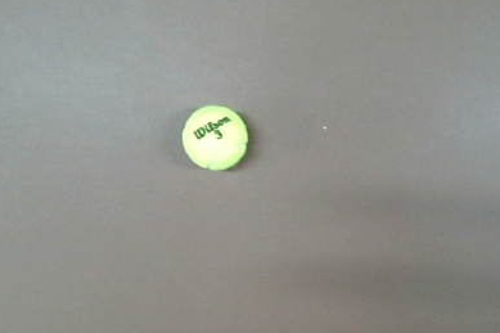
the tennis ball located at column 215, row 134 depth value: 50.5 centimeters
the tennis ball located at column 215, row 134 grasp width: 6.6 centimeters
